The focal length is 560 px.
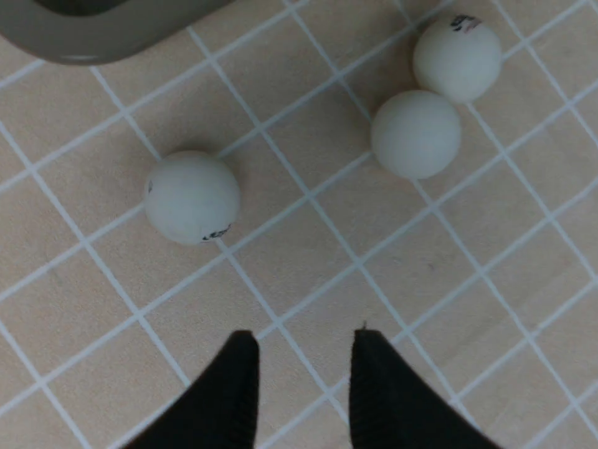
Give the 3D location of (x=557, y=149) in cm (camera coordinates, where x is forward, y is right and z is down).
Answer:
(29.5, 13.4, -3.9)

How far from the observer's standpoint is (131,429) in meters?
0.241

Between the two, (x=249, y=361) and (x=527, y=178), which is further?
(x=527, y=178)

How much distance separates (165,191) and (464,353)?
0.160 meters

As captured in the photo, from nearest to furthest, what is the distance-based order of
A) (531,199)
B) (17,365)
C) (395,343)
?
(17,365) → (395,343) → (531,199)

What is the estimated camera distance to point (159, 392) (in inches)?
9.65

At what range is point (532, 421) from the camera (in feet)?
0.895

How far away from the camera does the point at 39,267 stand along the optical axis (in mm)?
244

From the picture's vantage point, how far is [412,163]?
9.77 inches

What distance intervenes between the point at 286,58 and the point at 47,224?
0.135 metres

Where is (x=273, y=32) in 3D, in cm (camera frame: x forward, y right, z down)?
(27.7, -1.2, -9.4)

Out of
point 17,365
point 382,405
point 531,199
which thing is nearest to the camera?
point 382,405

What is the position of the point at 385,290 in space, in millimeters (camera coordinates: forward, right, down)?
(269, 42, 32)

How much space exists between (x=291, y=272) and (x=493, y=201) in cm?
10.9

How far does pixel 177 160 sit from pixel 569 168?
201 millimetres

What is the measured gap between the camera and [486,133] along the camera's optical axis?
11.37 inches

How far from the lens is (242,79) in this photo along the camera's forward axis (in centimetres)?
27.1

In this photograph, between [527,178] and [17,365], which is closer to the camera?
[17,365]

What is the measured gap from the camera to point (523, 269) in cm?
28.2

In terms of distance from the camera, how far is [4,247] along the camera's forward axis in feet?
0.796

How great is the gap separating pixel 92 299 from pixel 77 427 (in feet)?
0.177

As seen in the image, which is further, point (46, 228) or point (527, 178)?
point (527, 178)

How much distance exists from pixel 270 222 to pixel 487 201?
110 mm
